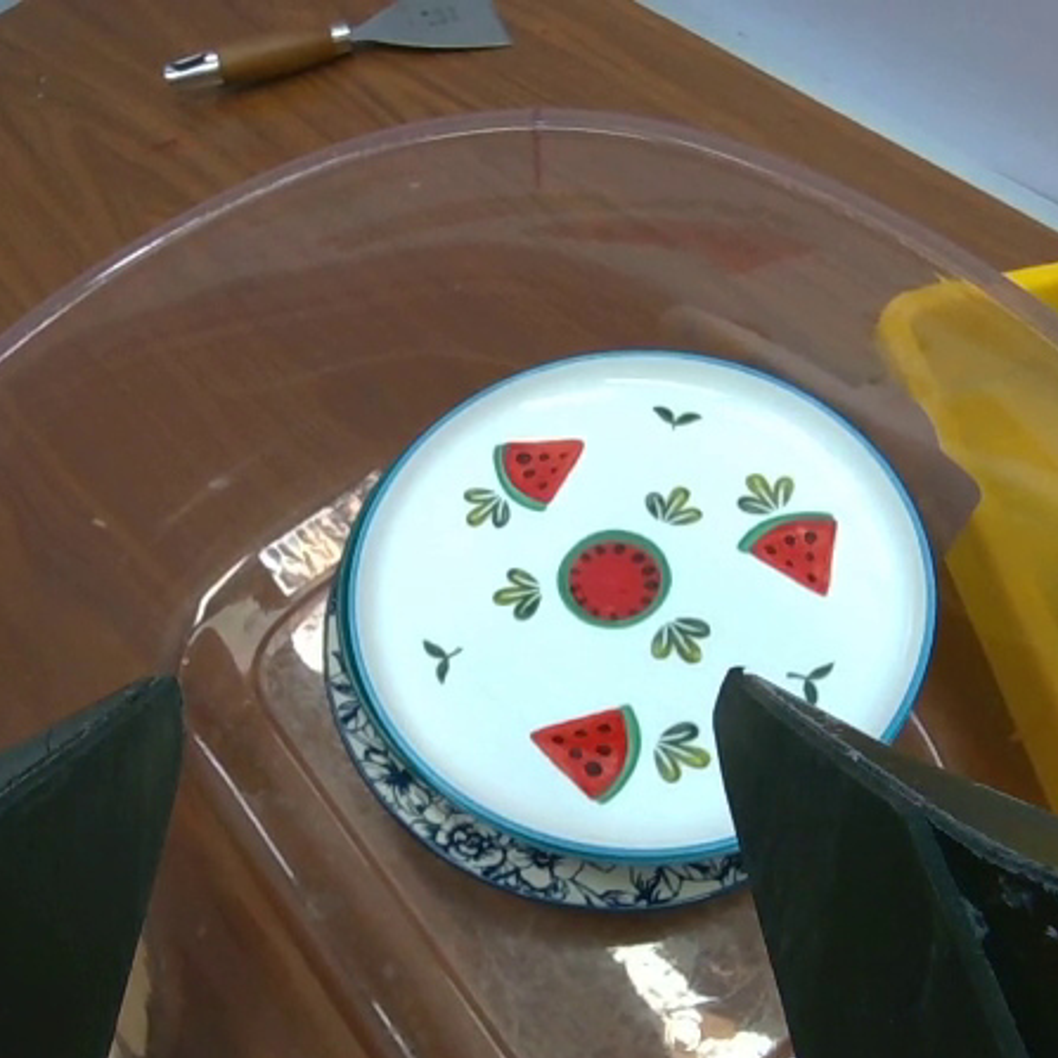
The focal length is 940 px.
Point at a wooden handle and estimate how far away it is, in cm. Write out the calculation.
Location: (280, 53)
Edge pixels: (221, 68), (343, 37)
Apparent span = sqrt((343 - 221)^2 + (68 - 37)^2) = 126 px
Physical span ≈ 8.2 cm
Depth = focal length * physical span / apparent span = 940 * 8.2 / 126 = 61.2 cm
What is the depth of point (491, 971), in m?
0.358
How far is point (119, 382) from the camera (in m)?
0.353
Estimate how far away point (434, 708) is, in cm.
33.3
